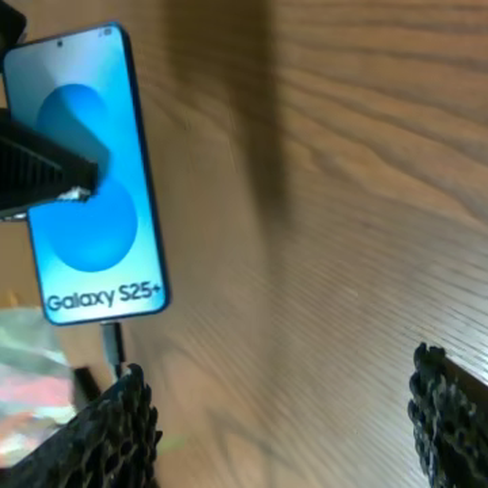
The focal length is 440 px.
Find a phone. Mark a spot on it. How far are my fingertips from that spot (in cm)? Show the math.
Where the fingertips would meet: pixel (266, 403), depth: about 9.5 cm
Phone: pixel (68, 72), depth: about 23.3 cm
Ahead = object depth - fingertip depth = 23.3 - 9.5 = 13.8 cm
Right of the fingertips: about -10.5 cm
Down from the fingertips: about -12.5 cm
Straight-line distance = sqrt(ahead^2 + right^2 + down^2) = sqrt(13.8^2 + (-10.5)^2 + (-12.5)^2) = 21.4 cm
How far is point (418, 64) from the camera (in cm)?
18.6
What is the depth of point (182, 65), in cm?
34.6
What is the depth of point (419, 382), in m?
0.090
